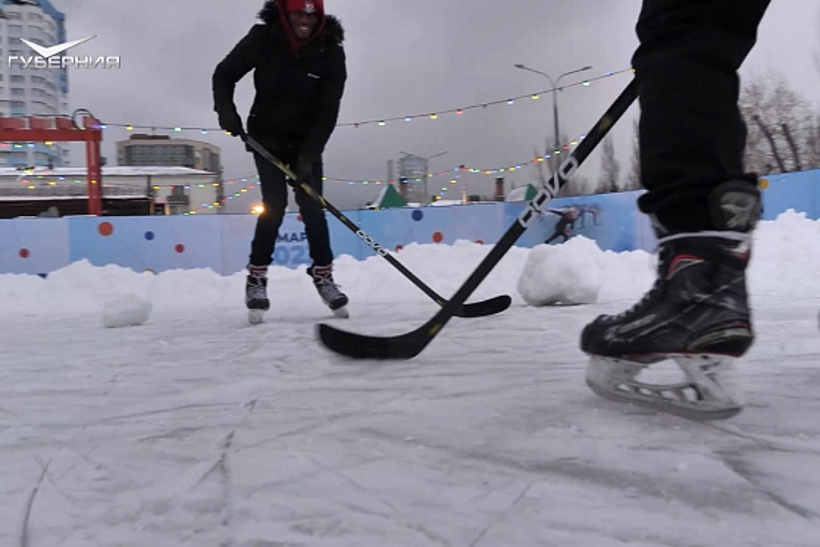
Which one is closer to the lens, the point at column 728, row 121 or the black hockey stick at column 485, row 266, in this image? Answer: the point at column 728, row 121
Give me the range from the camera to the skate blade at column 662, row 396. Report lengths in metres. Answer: 1.56 meters
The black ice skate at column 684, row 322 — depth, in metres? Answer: 1.51 meters
